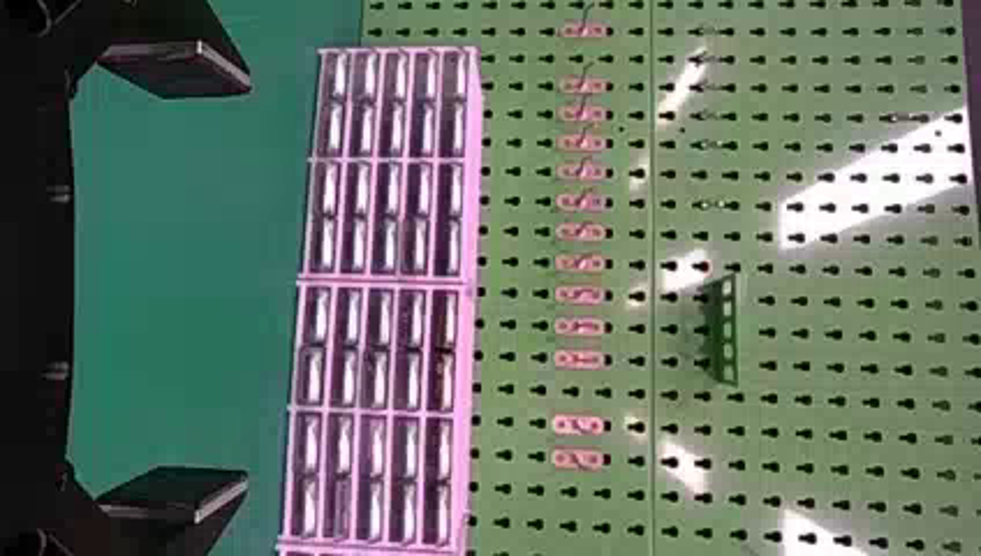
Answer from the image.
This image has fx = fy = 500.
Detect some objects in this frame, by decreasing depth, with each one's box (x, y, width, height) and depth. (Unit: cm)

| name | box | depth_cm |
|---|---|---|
| pink pegboard hook | [560, 2, 48, 37] | 83.9 |
| pink pegboard hook | [560, 95, 48, 28] | 82.6 |
| pink pegboard hook | [558, 155, 50, 26] | 81.3 |
| pink pegboard hook | [555, 188, 51, 25] | 80.6 |
| pink pegboard hook | [555, 222, 51, 19] | 80.2 |
| pink pegboard hook | [555, 253, 51, 20] | 79.3 |
| pink pegboard hook | [555, 285, 51, 21] | 78.7 |
| pink pegboard hook | [555, 317, 51, 21] | 77.9 |
| pink pegboard hook | [555, 350, 51, 21] | 77.4 |
| pink pegboard hook | [553, 415, 53, 21] | 76.1 |
| green pegboard | [366, 0, 615, 556] | 75.7 |
| pink pegboard hook | [553, 447, 53, 26] | 75.4 |
| pink storage rack | [278, 49, 203, 507] | 62.7 |

